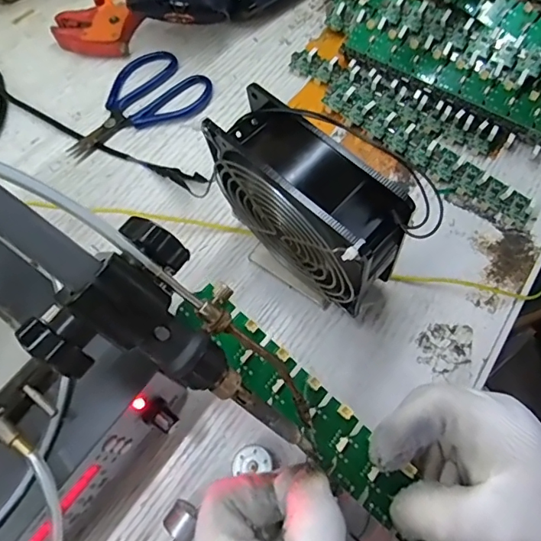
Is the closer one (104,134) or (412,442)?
(412,442)

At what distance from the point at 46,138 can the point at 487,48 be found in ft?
1.245

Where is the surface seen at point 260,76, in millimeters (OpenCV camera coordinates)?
(-9, -181, 428)

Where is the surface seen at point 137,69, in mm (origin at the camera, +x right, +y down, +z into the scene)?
(-121, -185, 434)

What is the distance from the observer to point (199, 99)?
0.417m

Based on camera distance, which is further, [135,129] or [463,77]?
[135,129]

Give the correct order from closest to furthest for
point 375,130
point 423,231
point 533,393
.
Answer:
1. point 423,231
2. point 375,130
3. point 533,393

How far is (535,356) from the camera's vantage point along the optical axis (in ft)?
2.656

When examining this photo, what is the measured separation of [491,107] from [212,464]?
1.080ft

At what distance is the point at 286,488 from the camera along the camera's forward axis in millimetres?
242

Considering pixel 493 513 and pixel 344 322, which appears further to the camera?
pixel 344 322

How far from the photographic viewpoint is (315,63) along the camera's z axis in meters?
0.416

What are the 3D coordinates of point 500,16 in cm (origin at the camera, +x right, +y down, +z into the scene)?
(19.6, -21.6, 35.7)

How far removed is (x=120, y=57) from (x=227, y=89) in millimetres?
105

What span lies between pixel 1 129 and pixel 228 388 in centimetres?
34.1

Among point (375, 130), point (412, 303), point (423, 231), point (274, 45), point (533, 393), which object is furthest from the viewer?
point (533, 393)

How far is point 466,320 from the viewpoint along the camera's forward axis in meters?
0.329

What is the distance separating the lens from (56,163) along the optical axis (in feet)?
1.330

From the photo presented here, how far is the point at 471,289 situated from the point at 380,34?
0.771 feet

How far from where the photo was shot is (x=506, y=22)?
1.161 ft

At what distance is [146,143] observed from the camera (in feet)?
1.334

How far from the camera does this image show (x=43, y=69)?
0.445 meters

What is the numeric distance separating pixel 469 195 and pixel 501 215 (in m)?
0.029
